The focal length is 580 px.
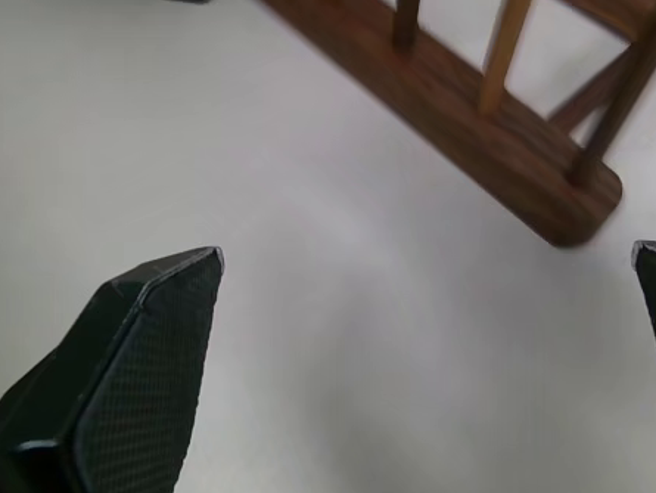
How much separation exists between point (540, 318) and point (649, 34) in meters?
0.084

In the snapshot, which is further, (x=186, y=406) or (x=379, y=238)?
(x=379, y=238)

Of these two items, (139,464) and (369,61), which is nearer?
(139,464)

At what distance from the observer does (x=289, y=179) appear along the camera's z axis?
198 mm

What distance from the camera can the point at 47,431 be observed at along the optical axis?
5.9 cm

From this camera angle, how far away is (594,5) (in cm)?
23.3

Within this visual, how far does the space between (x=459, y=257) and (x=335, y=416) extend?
63mm

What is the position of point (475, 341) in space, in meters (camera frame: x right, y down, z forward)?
(0.043, 0.027, 0.167)

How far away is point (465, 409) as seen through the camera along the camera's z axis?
15.7cm

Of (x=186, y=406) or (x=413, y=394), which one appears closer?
(x=186, y=406)

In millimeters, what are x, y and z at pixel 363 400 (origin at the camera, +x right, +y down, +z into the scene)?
(10, 42, 159)

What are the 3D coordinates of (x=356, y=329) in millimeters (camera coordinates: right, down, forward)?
(8, 24, 169)

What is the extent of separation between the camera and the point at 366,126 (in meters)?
0.210

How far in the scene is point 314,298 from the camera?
17.4 centimetres

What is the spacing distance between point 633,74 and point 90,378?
13.4 cm

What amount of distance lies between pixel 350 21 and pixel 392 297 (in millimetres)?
101

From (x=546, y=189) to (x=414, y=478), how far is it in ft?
0.295

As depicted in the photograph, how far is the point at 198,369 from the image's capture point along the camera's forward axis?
9.2 centimetres

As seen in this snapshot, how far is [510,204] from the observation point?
7.30 inches

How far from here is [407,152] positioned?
20.4 cm

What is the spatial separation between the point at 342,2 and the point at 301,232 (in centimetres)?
8.9
